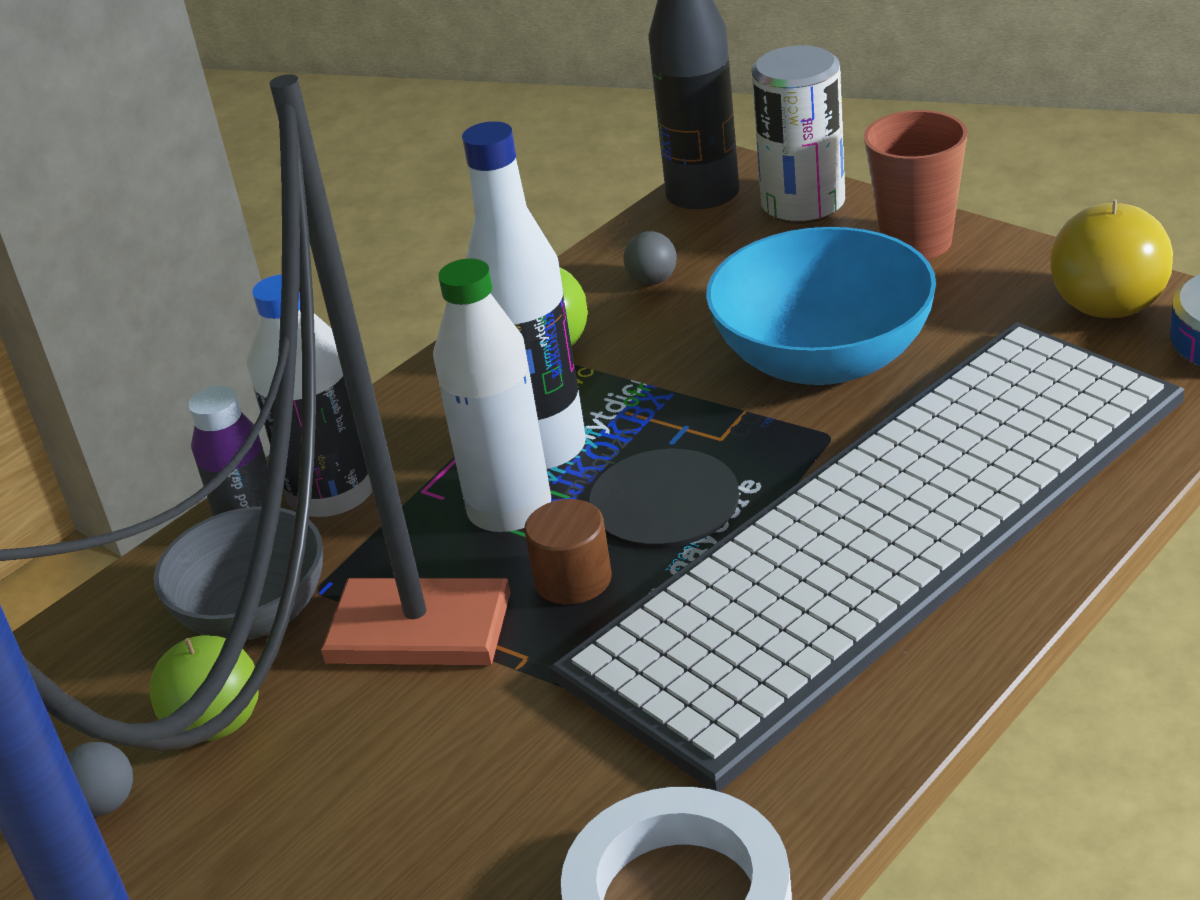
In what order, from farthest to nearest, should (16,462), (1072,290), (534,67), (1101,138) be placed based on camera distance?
1. (534,67)
2. (1101,138)
3. (16,462)
4. (1072,290)

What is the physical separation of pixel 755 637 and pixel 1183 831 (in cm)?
122.9

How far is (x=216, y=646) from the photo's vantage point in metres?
0.977

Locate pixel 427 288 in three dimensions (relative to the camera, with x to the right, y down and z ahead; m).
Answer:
(-0.310, -0.290, 3.163)

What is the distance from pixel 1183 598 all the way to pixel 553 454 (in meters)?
1.421

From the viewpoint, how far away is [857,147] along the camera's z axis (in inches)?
133.38

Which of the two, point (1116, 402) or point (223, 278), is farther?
point (223, 278)

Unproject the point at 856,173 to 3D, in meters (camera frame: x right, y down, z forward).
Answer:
(0.483, -0.520, 3.308)

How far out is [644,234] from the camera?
1304 mm

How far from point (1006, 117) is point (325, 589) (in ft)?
8.594

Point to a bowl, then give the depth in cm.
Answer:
[221, 569], 109.3 cm

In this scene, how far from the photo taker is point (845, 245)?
1.249 meters

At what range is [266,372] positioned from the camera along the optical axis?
1.082m

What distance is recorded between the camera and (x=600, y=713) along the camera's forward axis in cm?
97.1

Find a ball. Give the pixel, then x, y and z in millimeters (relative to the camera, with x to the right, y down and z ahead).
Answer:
[102,775], at (-265, 173, 936)

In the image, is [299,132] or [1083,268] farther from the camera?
[1083,268]

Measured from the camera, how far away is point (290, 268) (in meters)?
0.834

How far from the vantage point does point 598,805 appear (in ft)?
3.024

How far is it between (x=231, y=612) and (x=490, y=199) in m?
0.296
